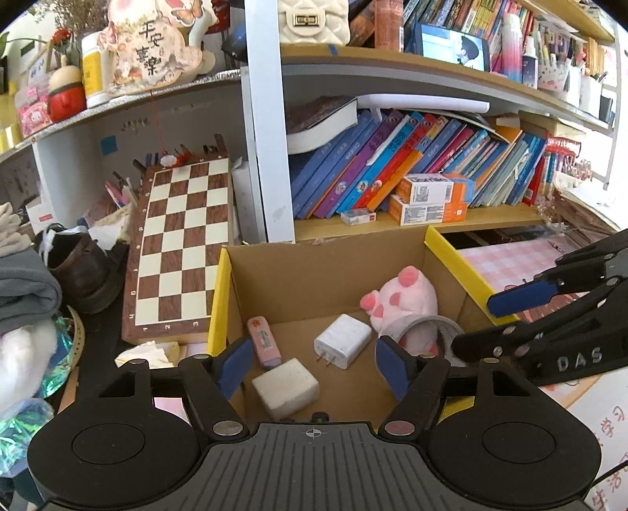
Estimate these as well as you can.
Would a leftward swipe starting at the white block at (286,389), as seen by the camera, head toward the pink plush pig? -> no
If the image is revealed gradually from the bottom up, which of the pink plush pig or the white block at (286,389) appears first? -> the white block
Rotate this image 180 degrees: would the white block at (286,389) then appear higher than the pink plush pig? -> yes
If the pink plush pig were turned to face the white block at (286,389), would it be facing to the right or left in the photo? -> left
